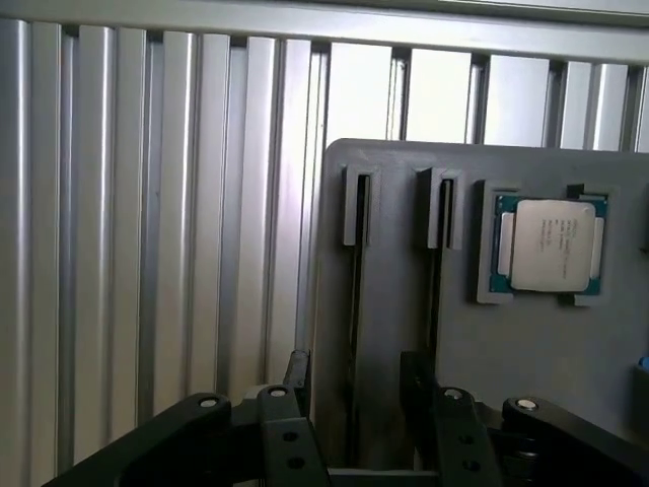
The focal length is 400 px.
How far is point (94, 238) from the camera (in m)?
0.197
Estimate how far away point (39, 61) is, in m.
0.190
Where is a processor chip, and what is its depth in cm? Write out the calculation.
Position in the image: (553, 228)
Endpoints: (549, 291), (556, 200)
Size in the image = √((556 − 549)² + (291 − 200)²) = 91 px
Actual size ≈ 4.2 cm
Depth = focal length × actual size / size in the image = 400 × 4.2 / 91 = 18.5 cm
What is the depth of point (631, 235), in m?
0.197
